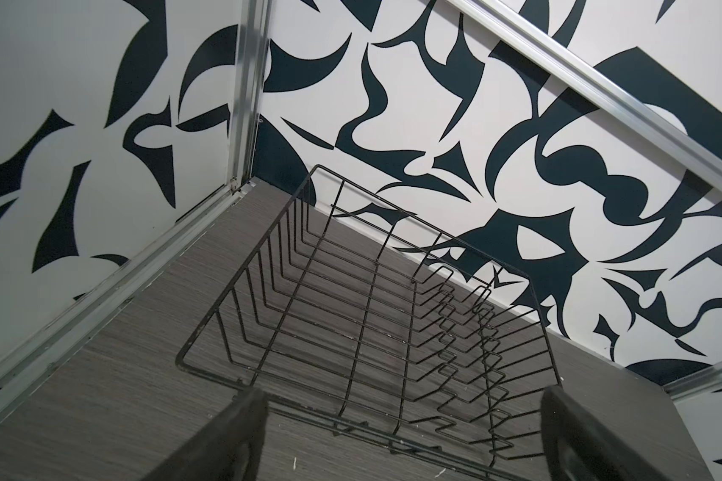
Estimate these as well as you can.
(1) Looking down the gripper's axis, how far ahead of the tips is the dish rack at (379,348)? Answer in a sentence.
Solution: Moving straight along its axis, the tool tip reaches the level of the dish rack at (379,348) after 25.3 centimetres.
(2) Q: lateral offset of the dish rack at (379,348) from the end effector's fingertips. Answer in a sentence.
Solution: Lining my fingers up with the dish rack at (379,348) takes a sideways move of 2.7 centimetres to the left.
